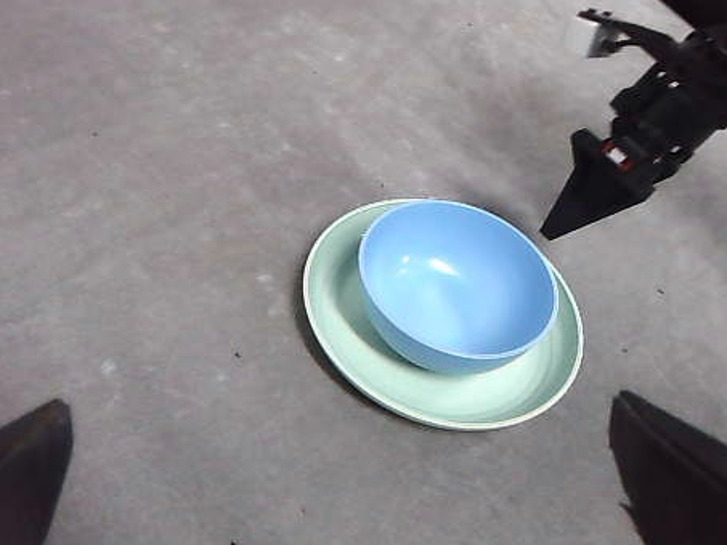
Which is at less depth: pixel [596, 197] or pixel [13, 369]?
pixel [13, 369]
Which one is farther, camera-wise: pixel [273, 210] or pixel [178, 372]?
pixel [273, 210]
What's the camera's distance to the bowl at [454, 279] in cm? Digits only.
54.2
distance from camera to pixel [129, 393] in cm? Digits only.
44.3
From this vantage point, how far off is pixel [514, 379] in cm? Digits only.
50.6
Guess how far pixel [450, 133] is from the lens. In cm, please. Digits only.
68.0
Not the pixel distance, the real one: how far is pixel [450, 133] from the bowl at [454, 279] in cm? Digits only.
19.4
